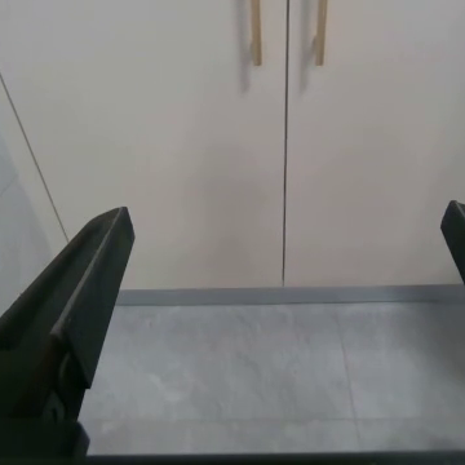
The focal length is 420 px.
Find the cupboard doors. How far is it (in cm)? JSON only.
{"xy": [273, 129], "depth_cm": 64.5}
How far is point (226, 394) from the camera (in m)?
0.83
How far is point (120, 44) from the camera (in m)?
0.55
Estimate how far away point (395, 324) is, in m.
0.94
